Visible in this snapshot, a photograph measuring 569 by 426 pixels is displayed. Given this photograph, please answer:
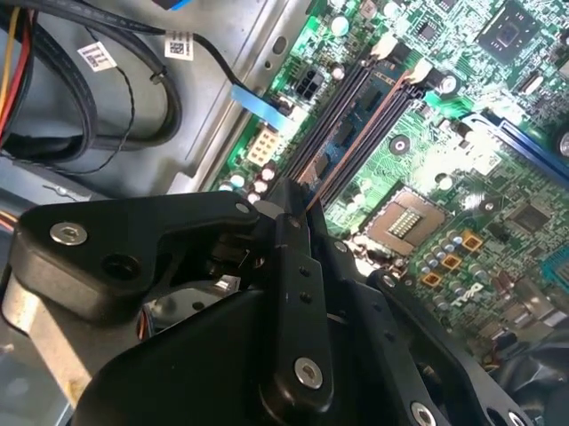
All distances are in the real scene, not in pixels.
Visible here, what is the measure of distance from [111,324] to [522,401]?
24.2 centimetres

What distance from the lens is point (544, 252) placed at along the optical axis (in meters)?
0.24

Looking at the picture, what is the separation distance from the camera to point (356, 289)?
9.5 centimetres

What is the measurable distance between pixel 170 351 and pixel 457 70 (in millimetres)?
188

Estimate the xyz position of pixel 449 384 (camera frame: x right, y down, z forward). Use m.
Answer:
(0.041, 0.043, 0.087)

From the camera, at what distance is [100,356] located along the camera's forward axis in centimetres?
6.1

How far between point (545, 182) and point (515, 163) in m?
0.03

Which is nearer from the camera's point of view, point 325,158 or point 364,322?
point 364,322

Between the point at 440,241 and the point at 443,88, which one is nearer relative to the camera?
the point at 443,88

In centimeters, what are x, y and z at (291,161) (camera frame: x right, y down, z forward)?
(0.4, -2.9, 19.8)

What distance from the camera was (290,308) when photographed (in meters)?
0.08

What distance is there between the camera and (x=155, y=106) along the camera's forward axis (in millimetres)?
205

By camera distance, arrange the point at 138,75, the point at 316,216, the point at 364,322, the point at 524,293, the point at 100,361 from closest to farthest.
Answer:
the point at 100,361, the point at 364,322, the point at 316,216, the point at 138,75, the point at 524,293

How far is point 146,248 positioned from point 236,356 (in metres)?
0.03

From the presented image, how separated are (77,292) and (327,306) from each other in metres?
0.07

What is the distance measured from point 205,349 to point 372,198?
0.17m

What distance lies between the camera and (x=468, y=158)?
20.4 cm

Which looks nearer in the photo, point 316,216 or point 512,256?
point 316,216

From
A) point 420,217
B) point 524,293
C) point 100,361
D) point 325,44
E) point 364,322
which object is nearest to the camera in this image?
point 100,361

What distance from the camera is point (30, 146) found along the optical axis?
0.18m

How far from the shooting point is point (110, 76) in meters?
0.20

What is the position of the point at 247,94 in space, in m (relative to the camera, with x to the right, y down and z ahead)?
(-0.018, -0.058, 0.172)

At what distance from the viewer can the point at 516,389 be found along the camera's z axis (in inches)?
8.39
